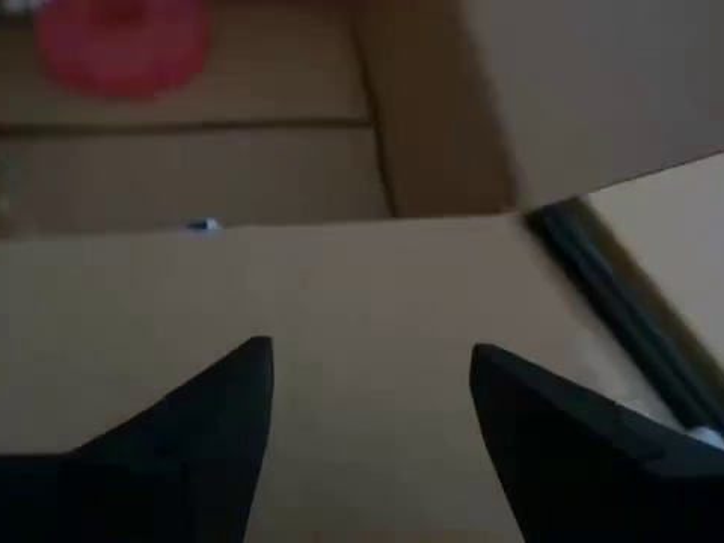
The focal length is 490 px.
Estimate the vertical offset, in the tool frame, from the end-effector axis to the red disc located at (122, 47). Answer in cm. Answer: 8.6 up
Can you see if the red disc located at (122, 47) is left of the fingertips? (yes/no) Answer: yes
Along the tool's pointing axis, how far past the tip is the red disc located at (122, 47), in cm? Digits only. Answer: 30.1
